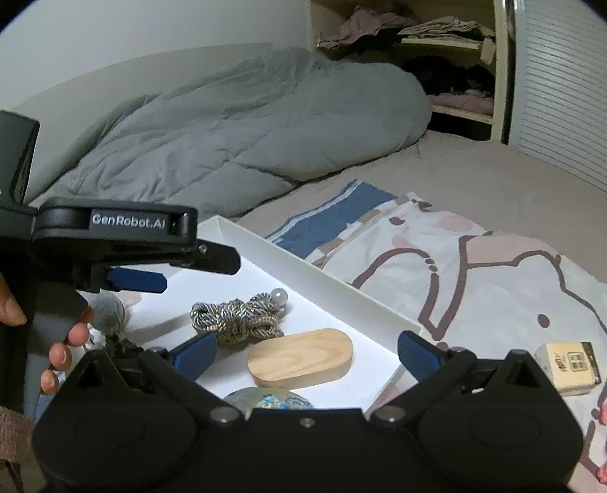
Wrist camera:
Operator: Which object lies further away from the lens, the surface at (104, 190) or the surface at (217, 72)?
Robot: The surface at (217, 72)
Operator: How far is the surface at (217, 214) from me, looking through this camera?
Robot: 43.8 cm
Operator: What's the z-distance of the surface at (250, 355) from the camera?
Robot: 22.8 cm
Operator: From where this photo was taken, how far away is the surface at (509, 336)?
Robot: 23.2 cm
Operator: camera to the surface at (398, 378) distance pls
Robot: 21.6 cm
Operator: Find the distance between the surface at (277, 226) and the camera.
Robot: 44.6 cm
